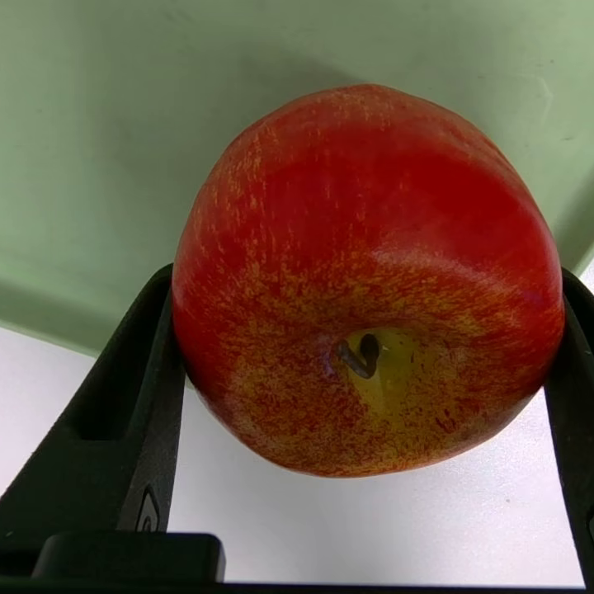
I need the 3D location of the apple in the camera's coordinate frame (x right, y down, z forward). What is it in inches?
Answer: [0.3, -0.1, 3.0]
